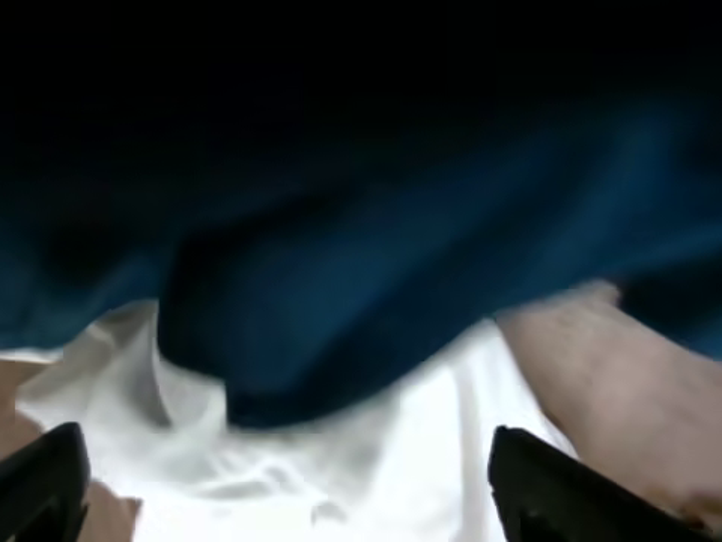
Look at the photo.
need to line up on the blue fabric at x=319, y=285, how much each way

right by 4 millimeters, up by 32 millimeters

How far does the arm still need to advance before the fingertips are even with the blue fabric at x=319, y=285?

7 millimeters

